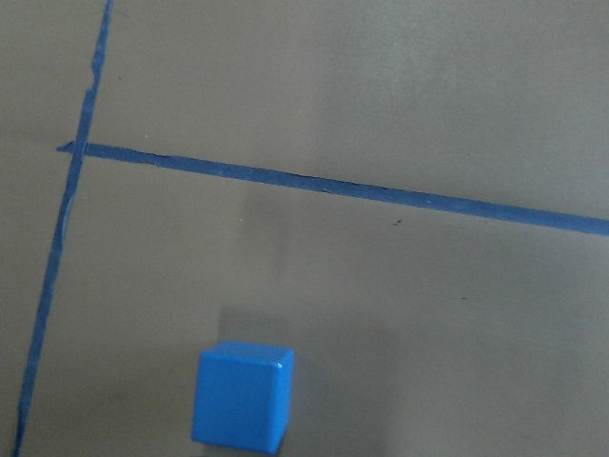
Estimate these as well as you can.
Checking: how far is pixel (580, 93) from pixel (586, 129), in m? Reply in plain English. A string stretched from pixel (580, 93) to pixel (586, 129) would measure 0.024 m.
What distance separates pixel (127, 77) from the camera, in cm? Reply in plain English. In this image, the depth of pixel (127, 77) is roughly 33.4 cm.
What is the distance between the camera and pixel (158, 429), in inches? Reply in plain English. Seen from the camera, pixel (158, 429) lies at a depth of 12.0 in.
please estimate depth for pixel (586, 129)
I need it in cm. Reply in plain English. Pixel (586, 129) has a depth from the camera of 29.2 cm.
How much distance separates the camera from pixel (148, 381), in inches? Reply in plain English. Pixel (148, 381) has a depth from the camera of 12.2 in.
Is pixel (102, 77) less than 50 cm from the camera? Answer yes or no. yes
